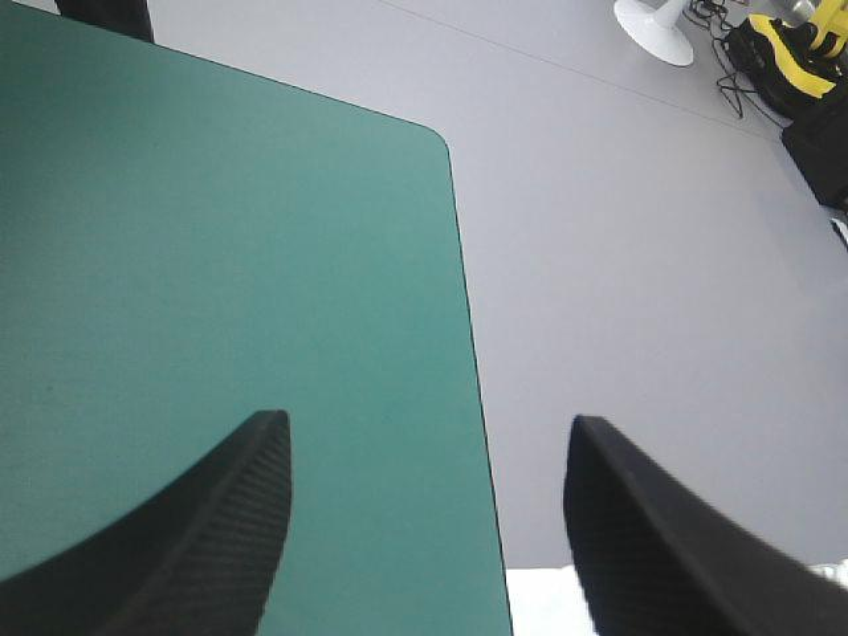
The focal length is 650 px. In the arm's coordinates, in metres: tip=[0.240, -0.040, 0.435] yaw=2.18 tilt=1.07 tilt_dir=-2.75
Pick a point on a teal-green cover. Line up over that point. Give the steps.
Teal-green cover: pixel (200, 333)
Spot straight below the gripper: below the picture
Gap right in the picture: about -0.045 m
Gap up in the picture: about 0.235 m
Picture right, in the arm's axes = (cos(yaw), sin(yaw)) = (cos(2.18), sin(2.18)) = (-0.572, 0.820)
Picture up, in the arm's axes = (-sin(yaw), cos(yaw)) = (-0.820, -0.572)
Move = gap right * picture right + gap up * picture up = -0.045 * (-0.572, 0.820) + 0.235 * (-0.820, -0.572) = (-0.167, -0.171) m
Target = tip + move = (0.240, -0.040) + (-0.167, -0.171) = (0.073, -0.211) m
Distance to move = sqrt((-0.167)^2 + (-0.171)^2) = 0.239 m
Lined up before the move (within 0.02 m)? 0.239 >= 0.02, so no
